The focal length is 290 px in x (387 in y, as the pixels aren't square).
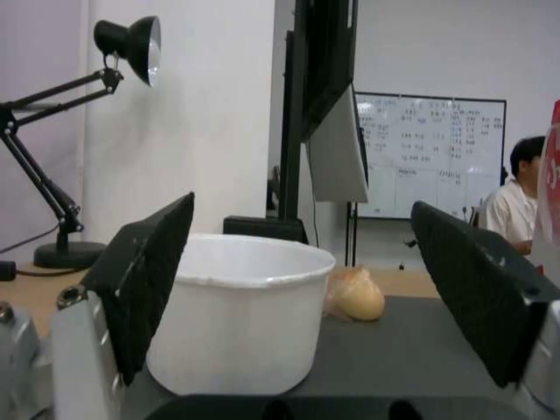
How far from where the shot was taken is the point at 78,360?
0.206 ft

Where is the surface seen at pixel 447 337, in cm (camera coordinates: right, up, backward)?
(25.1, -14.4, -41.9)

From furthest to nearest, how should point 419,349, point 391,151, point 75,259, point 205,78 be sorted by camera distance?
point 391,151 > point 205,78 > point 75,259 > point 419,349

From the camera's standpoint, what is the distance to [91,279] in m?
0.08

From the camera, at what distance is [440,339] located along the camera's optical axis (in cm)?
40.9

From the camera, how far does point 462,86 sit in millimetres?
2934

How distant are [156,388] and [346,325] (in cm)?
27.5

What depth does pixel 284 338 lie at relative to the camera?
256mm

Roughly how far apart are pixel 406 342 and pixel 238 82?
0.69m

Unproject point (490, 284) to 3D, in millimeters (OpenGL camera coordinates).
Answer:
(64, -17, -84)

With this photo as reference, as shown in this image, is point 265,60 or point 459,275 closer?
point 459,275

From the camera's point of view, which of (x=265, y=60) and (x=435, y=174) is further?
(x=435, y=174)

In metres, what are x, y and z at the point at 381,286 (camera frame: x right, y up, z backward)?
(0.240, -0.136, -0.664)

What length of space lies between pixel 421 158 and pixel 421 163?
0.103 feet

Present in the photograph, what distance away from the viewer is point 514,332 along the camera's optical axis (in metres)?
0.08

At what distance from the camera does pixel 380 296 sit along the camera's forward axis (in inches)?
18.25

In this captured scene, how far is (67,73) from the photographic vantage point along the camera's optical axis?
0.79 metres

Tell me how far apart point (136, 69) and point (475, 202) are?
3319 millimetres

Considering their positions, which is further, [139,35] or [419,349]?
[139,35]

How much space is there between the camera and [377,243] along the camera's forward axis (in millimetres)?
3030

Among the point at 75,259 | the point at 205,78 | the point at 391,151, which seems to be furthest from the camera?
the point at 391,151

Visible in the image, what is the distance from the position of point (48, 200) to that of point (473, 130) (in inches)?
136.48

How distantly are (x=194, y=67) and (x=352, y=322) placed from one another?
703mm
